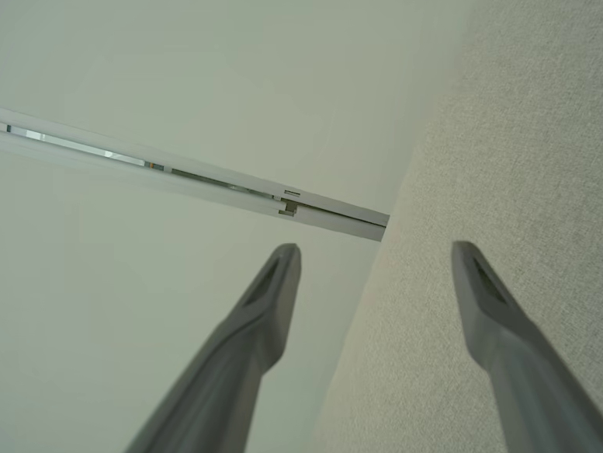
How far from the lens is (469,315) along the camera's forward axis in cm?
8.5

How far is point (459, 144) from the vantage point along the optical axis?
35.5cm

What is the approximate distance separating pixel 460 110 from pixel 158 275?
2.545 feet

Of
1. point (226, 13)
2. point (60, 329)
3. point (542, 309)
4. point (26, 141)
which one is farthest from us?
point (60, 329)

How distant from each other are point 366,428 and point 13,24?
2.936 ft

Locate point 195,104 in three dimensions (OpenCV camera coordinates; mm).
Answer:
(-207, -242, 802)

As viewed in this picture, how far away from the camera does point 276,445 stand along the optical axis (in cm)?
112.0

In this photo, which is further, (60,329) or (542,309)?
(60,329)

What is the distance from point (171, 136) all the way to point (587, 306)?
79.7cm

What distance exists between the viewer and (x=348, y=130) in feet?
2.67

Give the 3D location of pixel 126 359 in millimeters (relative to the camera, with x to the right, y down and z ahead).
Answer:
(-421, 326, 1012)

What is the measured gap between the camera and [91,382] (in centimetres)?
103.4

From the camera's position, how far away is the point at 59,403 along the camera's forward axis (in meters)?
1.05

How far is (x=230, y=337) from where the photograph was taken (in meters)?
0.08

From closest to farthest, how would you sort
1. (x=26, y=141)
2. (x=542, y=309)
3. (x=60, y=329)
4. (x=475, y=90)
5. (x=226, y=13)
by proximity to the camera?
1. (x=542, y=309)
2. (x=475, y=90)
3. (x=226, y=13)
4. (x=26, y=141)
5. (x=60, y=329)

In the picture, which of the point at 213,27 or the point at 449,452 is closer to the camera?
the point at 449,452

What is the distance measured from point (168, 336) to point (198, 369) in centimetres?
99.3

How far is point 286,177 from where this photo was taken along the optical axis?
854 mm

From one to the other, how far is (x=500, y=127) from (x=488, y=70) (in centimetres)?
8.4

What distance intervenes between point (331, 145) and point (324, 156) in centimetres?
2.8

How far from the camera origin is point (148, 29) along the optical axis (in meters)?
0.75

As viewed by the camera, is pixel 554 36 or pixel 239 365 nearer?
pixel 239 365

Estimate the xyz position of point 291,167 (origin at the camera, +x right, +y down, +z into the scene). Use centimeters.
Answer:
(-1.9, -12.7, 84.6)
